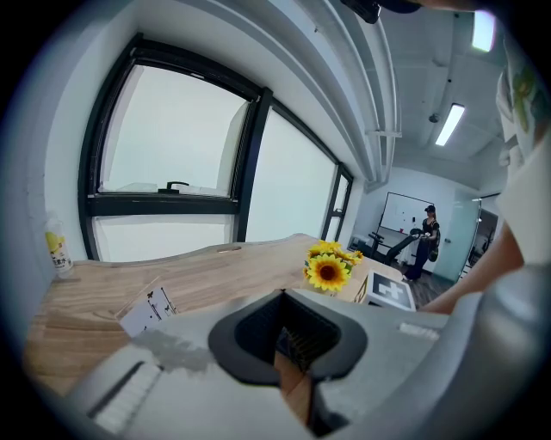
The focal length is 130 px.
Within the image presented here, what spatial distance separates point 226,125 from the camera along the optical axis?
0.688 metres

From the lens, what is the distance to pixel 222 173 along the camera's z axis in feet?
2.566

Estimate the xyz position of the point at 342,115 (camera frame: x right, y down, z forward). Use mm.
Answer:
(671, -1094, 1035)

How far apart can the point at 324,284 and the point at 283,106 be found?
124.4 centimetres

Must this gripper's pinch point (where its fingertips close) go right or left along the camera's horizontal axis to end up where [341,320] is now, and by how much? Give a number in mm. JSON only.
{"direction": "right", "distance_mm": 25}

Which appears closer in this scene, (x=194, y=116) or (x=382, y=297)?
(x=382, y=297)

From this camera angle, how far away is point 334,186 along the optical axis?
196.1 cm

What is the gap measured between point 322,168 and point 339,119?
2.208 feet

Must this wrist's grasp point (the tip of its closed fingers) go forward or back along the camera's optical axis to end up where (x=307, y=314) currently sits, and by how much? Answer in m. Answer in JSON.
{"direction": "back", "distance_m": 0.037}

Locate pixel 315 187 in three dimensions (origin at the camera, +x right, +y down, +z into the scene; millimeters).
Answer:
(499, -436, 1618)

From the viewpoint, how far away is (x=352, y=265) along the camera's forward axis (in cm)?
34.3

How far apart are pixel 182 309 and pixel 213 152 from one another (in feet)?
2.641

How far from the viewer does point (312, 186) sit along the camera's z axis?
1.551 meters

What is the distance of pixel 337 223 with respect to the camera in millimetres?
2599

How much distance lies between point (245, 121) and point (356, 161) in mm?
1750

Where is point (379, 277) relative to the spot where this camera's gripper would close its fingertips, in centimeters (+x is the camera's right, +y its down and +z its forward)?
(13.1, 2.3, 3.2)

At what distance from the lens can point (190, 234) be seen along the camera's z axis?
0.713 meters

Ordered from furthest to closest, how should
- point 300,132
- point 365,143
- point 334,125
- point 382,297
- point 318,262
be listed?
point 365,143 > point 300,132 > point 334,125 > point 318,262 > point 382,297

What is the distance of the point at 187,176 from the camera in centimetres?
63.8

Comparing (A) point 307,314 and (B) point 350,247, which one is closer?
(A) point 307,314

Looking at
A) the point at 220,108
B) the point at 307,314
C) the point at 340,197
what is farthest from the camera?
the point at 340,197

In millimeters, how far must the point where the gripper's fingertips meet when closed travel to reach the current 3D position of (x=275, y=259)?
458

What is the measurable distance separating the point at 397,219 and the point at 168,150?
3.851 metres

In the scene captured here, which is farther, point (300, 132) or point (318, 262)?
point (300, 132)

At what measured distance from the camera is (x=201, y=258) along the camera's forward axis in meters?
0.444

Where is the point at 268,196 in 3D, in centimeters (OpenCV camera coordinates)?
(-7.5, -21.2, 108.6)

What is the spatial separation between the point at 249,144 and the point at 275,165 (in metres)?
0.344
